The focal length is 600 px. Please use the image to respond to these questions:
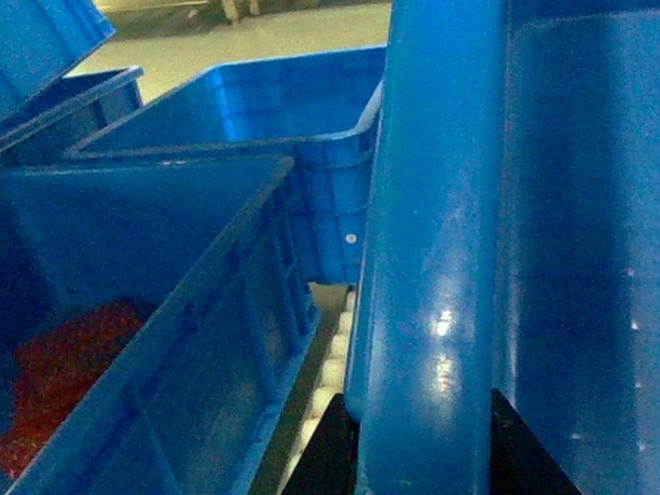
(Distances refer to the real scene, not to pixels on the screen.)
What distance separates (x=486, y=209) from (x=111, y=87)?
96.2cm

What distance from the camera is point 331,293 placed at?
0.640 m

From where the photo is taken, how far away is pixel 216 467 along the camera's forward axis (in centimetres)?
37.7

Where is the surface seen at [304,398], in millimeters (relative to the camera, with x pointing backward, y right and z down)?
(-510, -21, 130)

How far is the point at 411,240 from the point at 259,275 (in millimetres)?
373

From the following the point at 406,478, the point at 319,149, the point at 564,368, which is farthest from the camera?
the point at 319,149

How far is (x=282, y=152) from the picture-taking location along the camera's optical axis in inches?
21.57

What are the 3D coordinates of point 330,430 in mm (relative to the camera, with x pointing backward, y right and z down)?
(-80, 0, 25)

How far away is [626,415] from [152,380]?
0.219 m

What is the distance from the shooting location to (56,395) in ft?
1.576

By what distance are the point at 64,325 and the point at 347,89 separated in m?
0.550

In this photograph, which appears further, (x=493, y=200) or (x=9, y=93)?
(x=9, y=93)

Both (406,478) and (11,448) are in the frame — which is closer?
(406,478)

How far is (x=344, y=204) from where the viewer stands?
22.49 inches

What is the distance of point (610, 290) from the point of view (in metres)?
0.220

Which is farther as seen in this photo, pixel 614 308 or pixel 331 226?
pixel 331 226

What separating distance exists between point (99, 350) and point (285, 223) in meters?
0.200

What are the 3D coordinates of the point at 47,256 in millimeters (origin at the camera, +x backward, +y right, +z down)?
(-646, -297, 10)

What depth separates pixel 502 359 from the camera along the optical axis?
22.1cm

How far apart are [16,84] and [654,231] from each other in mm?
801

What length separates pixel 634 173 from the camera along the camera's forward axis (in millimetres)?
242

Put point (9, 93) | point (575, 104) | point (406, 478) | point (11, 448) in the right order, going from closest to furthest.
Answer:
point (406, 478) < point (575, 104) < point (11, 448) < point (9, 93)

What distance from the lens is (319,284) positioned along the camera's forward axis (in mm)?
619
